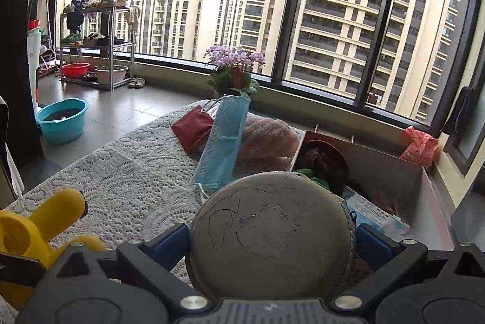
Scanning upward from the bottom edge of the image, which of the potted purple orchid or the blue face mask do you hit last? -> the potted purple orchid
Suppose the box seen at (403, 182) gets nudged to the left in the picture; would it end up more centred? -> yes
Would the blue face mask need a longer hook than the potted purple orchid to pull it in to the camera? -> no
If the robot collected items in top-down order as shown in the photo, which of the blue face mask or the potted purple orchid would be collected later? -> the blue face mask
